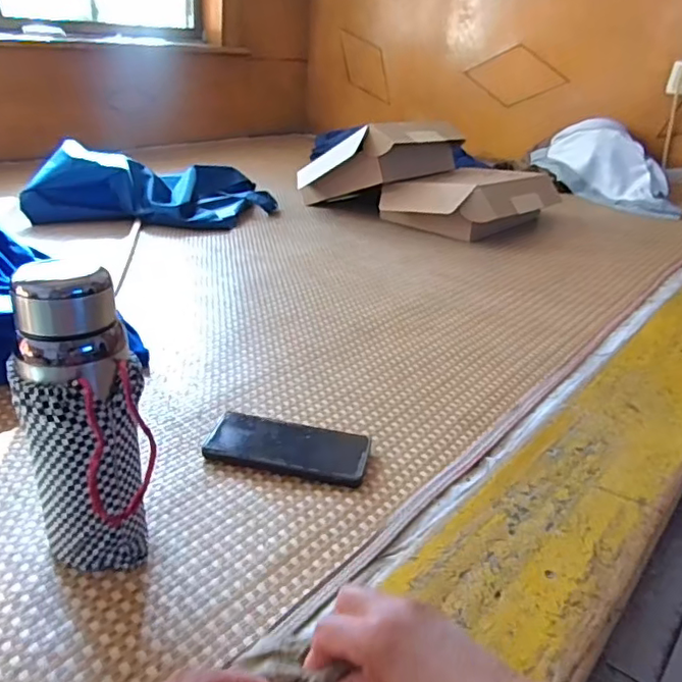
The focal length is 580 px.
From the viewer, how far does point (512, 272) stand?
3.878 feet

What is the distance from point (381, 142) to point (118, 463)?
3.716 ft

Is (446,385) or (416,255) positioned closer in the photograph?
(446,385)

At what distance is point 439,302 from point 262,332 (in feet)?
1.06

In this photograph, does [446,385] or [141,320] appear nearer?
[446,385]

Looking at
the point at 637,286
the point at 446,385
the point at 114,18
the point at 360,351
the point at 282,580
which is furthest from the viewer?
the point at 114,18

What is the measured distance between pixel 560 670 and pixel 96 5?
96.83 inches

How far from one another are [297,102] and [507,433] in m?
2.28

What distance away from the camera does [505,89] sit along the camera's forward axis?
217.7 centimetres

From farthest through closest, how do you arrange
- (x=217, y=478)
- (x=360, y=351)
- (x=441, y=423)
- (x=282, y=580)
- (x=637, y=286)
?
1. (x=637, y=286)
2. (x=360, y=351)
3. (x=441, y=423)
4. (x=217, y=478)
5. (x=282, y=580)

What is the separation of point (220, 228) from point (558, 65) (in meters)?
1.43

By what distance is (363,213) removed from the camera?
1.50 m

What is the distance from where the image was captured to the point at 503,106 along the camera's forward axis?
86.23 inches

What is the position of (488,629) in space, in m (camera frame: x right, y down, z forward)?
(0.099, 0.195, 0.393)

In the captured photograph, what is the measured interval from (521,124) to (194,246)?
1.49m

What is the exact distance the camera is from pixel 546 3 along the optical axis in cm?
202.5

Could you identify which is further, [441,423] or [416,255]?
[416,255]

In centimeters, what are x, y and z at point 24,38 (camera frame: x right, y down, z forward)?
(-95.3, -90.9, 175.1)

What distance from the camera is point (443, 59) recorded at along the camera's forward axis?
2306mm

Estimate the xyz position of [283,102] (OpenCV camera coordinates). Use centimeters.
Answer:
(-24.8, -101.0, 253.2)

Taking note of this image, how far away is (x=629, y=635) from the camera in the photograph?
3.858 feet

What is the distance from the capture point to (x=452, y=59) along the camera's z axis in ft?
7.50

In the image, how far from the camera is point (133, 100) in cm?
207.1
